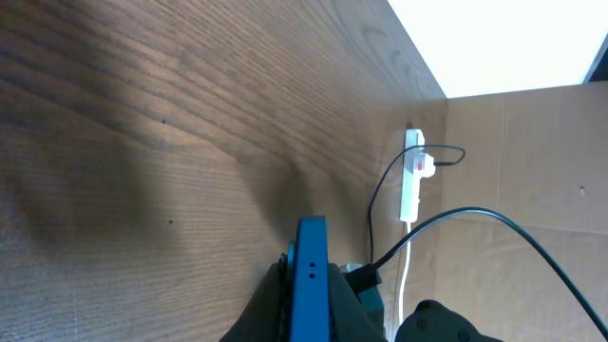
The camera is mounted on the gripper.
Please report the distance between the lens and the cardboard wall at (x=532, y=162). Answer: 890mm
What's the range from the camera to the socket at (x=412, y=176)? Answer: 674mm
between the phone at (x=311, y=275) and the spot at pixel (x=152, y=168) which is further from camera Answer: the spot at pixel (x=152, y=168)
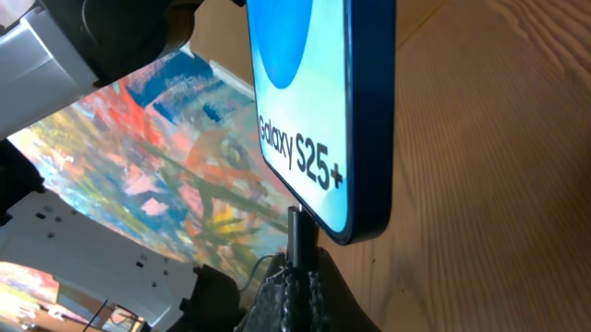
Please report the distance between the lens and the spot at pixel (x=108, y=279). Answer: 307mm
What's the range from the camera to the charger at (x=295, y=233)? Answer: 82mm
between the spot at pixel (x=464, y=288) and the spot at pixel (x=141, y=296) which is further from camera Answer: the spot at pixel (x=141, y=296)
